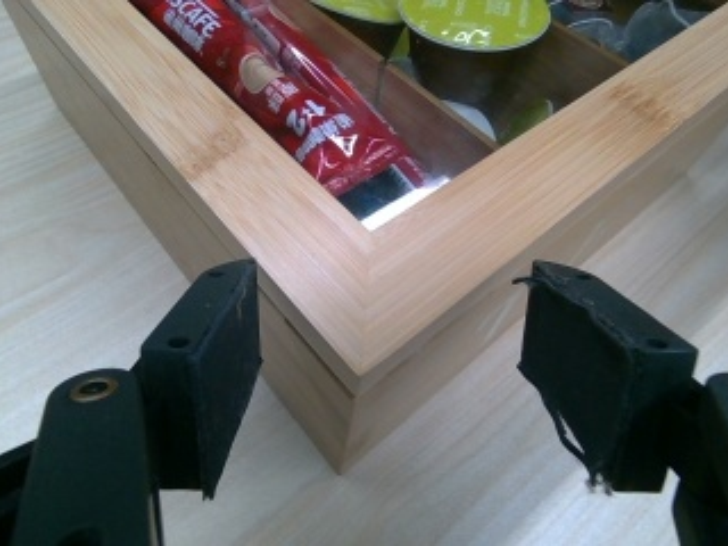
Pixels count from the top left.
Compared with the point at (230, 64), is the point at (635, 449) closer to the camera?
[A] Yes
[B] No
[A] Yes
Compared with the point at (337, 53), is the point at (169, 187) closer to the camera?
[A] Yes
[B] No
[A] Yes
Compared with the point at (331, 342), is the point at (105, 337) closer to the camera?
[A] Yes
[B] No
[B] No
